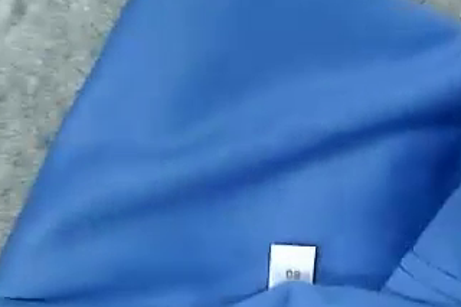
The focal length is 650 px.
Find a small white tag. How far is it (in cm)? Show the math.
Pixel: (293, 265)
Opposite edges: (268, 265), (314, 265)
Size in pixels = 314 - 268 = 46 px
True size ≈ 1.6 cm
Depth = focal length · true size / size in pixels = 650 · 1.6 / 46 = 22.6 cm
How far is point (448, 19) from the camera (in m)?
0.20
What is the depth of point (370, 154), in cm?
21.3
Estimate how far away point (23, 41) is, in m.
0.20
